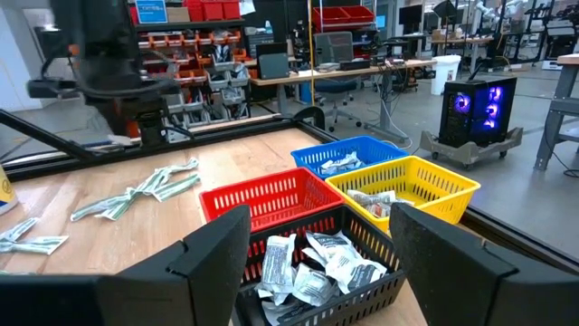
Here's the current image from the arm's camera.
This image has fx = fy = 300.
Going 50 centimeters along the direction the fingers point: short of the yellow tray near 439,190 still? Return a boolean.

False

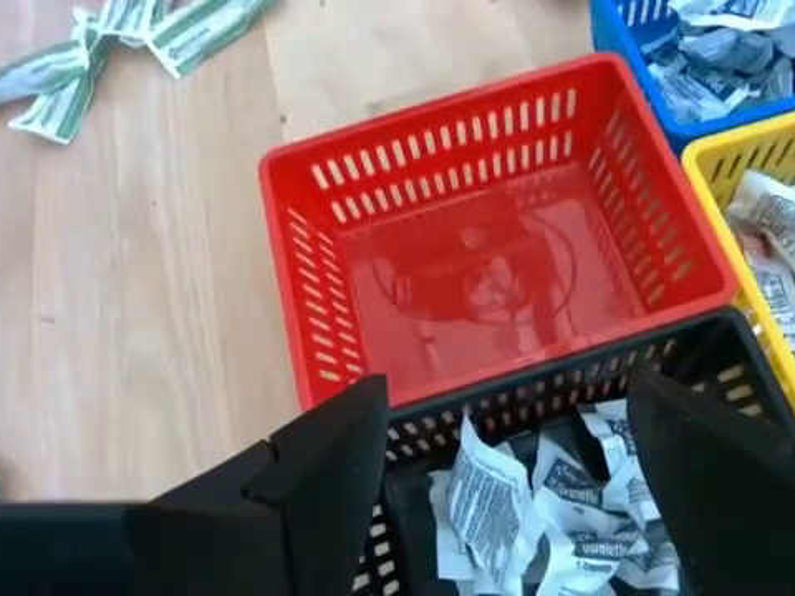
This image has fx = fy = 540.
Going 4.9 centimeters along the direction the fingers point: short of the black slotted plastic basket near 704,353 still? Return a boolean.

True

